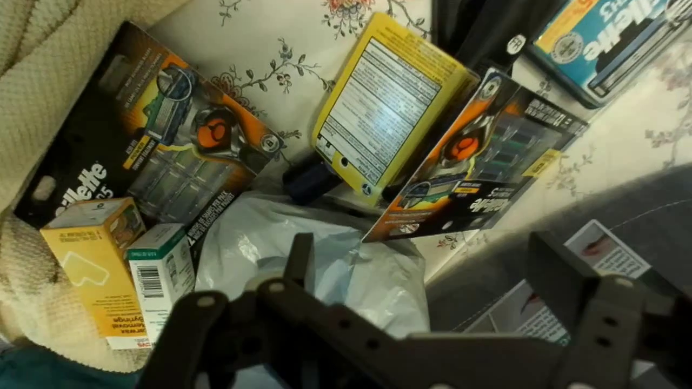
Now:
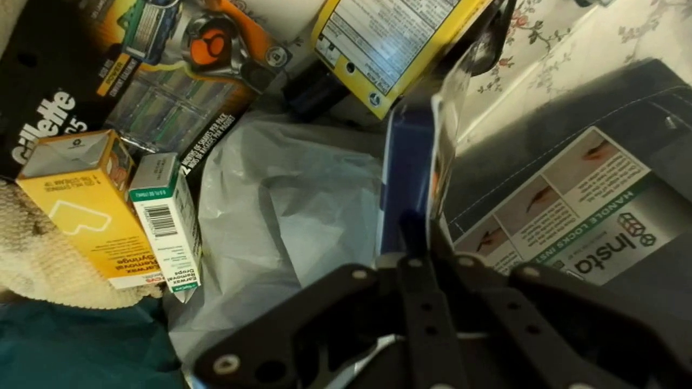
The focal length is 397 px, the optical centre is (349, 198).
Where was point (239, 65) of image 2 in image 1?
[237, 148]
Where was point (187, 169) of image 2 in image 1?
[192, 240]
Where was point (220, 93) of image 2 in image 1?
[222, 173]
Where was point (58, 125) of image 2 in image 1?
[92, 191]
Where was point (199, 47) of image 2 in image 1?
[204, 132]
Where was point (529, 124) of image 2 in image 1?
[555, 228]
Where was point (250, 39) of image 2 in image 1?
[247, 128]
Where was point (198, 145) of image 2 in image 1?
[202, 218]
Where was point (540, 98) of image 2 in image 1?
[562, 201]
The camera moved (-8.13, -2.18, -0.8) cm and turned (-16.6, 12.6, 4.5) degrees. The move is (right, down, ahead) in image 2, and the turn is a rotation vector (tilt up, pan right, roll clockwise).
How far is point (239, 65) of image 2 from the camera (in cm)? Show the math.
In image 1: (237, 148)
Lens distortion: small
Without the rotation = (237, 148) rotated by (16.6, -12.6, -4.5) degrees = (110, 26)
Parallax in x = 110 - 239 = -129 px
Pixels from centre = 110 - 349 = -239 px
Depth = (focal length × move right - pixels from centre × move ahead) / parallax = (397 × (-8.13) - (-239) × (-0.8)) / (-129) = (-3227.61 - 191.2) / (-129) = -3418.81 / (-129) = 26.5 cm
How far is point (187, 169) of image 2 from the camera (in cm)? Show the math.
In image 1: (192, 240)
Lens distortion: small
Without the rotation = (192, 240) rotated by (16.6, -12.6, -4.5) degrees = (77, 139)
Parallax in x = 77 - 187 = -110 px
Pixels from centre = 77 - 349 = -272 px
Depth = (focal length × move right - pixels from centre × move ahead) / parallax = (397 × (-8.13) - (-272) × (-0.8)) / (-110) = (-3227.61 - 217.6) / (-110) = -3445.21 / (-110) = 31.3 cm
